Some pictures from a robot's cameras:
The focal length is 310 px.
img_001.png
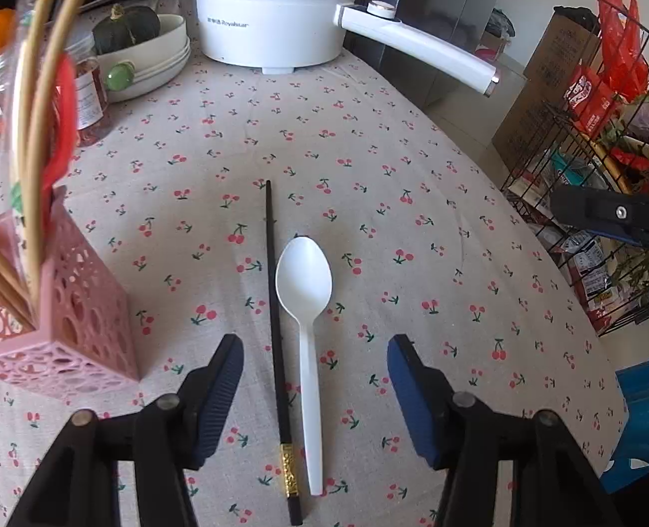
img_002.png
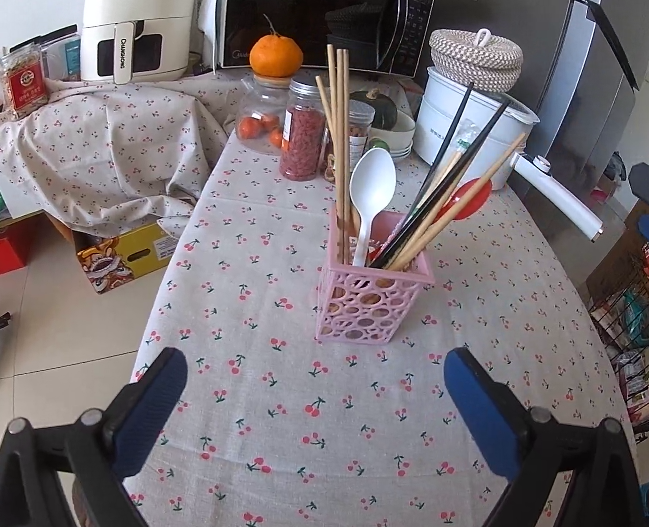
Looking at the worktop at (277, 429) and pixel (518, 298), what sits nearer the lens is the worktop at (277, 429).
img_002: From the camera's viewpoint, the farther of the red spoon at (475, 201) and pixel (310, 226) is pixel (310, 226).
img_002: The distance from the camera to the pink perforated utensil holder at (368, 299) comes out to 0.235 metres.
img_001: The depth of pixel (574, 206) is 0.103 metres.
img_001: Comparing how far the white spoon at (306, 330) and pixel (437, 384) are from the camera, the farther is the white spoon at (306, 330).
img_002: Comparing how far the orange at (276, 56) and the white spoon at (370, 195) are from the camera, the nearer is the white spoon.
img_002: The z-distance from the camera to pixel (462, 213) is 0.211 metres.
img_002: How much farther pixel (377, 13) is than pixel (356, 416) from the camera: 0.239 metres.
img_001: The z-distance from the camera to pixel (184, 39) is 0.280 metres.
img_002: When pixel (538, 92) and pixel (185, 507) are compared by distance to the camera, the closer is pixel (185, 507).
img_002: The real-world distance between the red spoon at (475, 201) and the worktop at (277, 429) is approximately 0.227 metres.
